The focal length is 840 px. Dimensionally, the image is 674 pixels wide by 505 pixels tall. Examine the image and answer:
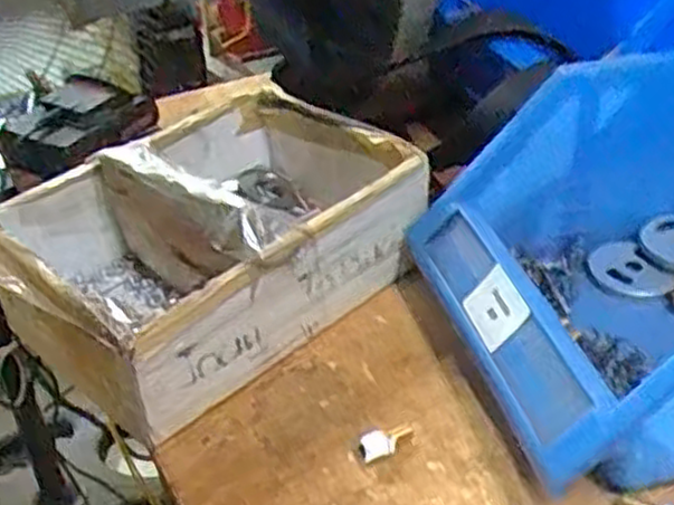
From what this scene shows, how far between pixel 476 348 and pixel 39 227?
0.254m

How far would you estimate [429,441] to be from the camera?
0.417m

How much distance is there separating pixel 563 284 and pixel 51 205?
300 mm

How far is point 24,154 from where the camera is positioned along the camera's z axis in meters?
0.623

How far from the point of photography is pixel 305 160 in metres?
0.565

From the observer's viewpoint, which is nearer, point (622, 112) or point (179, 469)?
point (179, 469)

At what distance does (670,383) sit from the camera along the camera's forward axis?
331 millimetres

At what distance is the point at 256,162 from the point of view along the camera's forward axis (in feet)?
1.866

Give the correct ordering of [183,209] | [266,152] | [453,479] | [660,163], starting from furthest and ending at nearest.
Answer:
[266,152] → [660,163] → [183,209] → [453,479]

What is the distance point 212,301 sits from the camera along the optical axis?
0.397 metres

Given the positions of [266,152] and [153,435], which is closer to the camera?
[153,435]

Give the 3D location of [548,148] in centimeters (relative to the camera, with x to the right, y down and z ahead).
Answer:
(11.6, -5.8, 46.8)

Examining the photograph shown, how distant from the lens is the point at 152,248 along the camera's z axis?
0.499 m

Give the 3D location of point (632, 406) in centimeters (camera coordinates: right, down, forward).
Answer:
(11.7, 6.1, 33.7)

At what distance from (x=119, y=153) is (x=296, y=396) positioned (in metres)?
0.168

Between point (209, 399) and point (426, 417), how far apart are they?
11.0cm

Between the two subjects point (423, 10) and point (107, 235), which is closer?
point (107, 235)

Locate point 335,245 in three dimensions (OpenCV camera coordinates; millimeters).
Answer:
(-1, -4, 448)

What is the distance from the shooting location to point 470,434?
0.416 m

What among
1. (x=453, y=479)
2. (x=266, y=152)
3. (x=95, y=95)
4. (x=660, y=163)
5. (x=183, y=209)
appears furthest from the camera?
(x=95, y=95)

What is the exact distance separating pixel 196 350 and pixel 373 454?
0.098 meters

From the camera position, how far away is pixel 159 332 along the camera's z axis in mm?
376

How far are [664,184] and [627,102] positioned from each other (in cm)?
6.6
